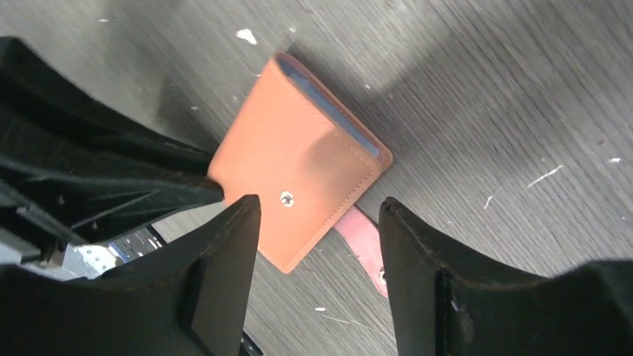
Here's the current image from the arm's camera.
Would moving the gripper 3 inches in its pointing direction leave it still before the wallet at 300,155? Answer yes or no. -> No
